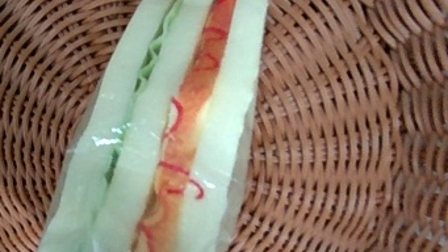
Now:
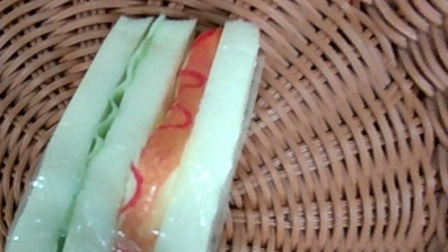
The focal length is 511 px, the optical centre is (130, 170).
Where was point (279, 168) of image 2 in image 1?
[267, 111]
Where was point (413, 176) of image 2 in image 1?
[381, 117]
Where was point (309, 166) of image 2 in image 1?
[293, 108]
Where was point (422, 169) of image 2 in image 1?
[388, 112]
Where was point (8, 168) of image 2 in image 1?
[37, 117]
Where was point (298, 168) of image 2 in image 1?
[284, 110]
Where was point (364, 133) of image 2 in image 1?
[339, 80]
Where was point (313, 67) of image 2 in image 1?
[295, 24]
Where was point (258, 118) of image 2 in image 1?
hidden
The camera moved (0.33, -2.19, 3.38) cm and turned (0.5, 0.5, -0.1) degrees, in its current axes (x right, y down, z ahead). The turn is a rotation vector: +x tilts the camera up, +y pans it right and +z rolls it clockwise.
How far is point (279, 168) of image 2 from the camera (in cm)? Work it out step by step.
Match in image 1: (267, 111)
Lens distortion: small
Corrected for the turn = (267, 111) rotated by (-0.5, -0.5, 0.1) degrees = (262, 116)
Disparity in y = 116 - 168 = -52 px
Pixels from centre = 116 - 170 = -54 px
Depth = (focal length * move down - pixels from centre * move ahead) / disparity = (511 * (-2.19) - (-54) * 3.38) / (-52) = (-1119.09 - (-182.52)) / (-52) = -936.57 / (-52) = 18.0 cm
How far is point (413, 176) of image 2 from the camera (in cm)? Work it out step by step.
Match in image 1: (381, 117)
Lens distortion: small
Corrected for the turn = (381, 117) rotated by (-0.5, -0.5, 0.1) degrees = (375, 122)
Disparity in y = 122 - 176 = -54 px
Pixels from centre = 122 - 170 = -48 px
Depth = (focal length * move down - pixels from centre * move ahead) / disparity = (511 * (-2.19) - (-48) * 3.38) / (-54) = (-1119.09 - (-162.24)) / (-54) = -956.85 / (-54) = 17.7 cm
